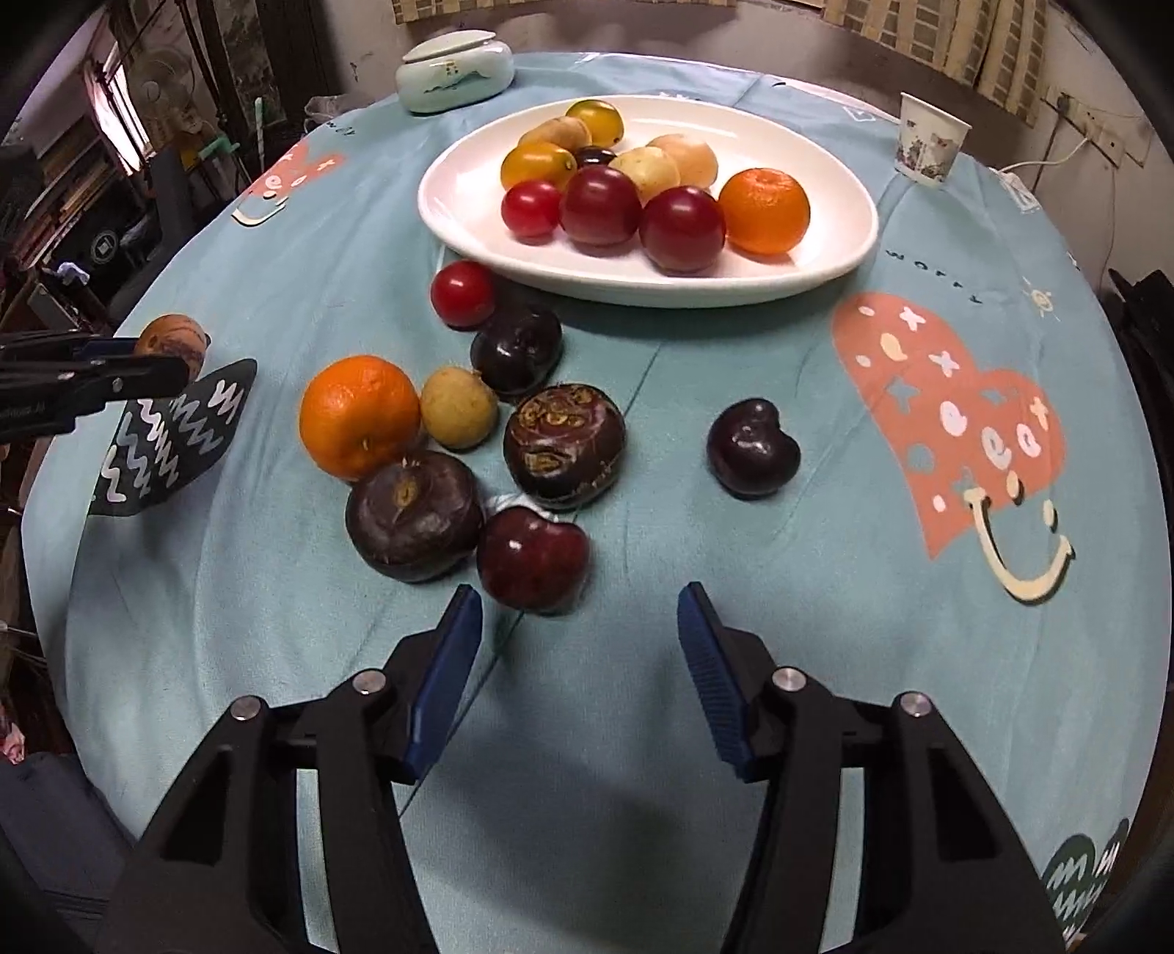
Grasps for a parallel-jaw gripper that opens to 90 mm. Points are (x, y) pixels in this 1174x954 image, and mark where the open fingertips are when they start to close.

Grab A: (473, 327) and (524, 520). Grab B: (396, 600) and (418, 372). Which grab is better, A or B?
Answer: B

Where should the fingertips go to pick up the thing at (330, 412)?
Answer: [[418, 369], [440, 595]]

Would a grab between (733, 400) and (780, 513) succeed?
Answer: Yes

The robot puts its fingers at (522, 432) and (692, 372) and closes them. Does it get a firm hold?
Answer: No

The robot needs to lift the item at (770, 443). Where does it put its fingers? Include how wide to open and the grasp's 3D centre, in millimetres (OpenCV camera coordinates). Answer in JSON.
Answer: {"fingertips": [[682, 419], [817, 496]], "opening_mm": 54, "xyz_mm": [57, -8, 145]}

